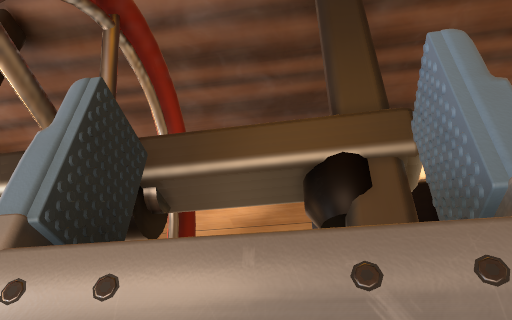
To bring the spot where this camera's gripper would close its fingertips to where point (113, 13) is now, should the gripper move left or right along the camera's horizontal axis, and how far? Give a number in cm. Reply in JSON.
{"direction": "left", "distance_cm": 10.8}

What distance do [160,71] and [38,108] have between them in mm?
162

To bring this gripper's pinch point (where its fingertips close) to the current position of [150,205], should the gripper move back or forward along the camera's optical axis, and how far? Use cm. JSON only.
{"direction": "forward", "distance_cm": 11.2}

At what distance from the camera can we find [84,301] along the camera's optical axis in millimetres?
67

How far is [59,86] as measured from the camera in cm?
49.5

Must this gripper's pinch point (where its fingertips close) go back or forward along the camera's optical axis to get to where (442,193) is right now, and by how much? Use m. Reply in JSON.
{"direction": "back", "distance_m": 0.023}

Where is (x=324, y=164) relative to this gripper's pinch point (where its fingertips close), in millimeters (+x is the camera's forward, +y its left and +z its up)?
(87, -34, -21)

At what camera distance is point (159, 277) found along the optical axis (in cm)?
6.7

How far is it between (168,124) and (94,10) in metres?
0.135

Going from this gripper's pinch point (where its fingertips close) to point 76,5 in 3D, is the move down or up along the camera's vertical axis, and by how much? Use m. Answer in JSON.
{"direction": "up", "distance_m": 0.080}

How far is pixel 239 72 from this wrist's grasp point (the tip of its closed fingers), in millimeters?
354

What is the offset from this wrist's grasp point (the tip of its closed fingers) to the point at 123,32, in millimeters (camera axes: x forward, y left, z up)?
(176, 104, 79)

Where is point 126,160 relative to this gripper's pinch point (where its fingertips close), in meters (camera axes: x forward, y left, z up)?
(0.004, 0.046, -0.019)

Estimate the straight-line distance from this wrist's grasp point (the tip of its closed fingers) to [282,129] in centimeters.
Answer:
10.3

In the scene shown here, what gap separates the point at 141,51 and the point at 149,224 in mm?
160

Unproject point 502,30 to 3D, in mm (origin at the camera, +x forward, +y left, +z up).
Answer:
(421, -260, 137)

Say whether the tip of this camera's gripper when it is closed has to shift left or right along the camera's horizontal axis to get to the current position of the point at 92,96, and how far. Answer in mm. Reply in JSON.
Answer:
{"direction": "left", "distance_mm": 51}

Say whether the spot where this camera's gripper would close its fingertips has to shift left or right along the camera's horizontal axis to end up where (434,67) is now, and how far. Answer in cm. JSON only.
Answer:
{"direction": "right", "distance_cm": 4.3}

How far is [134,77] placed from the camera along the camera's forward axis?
0.481m

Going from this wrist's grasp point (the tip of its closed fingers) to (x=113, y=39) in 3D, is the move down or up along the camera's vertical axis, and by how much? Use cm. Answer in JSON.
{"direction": "up", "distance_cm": 6.8}
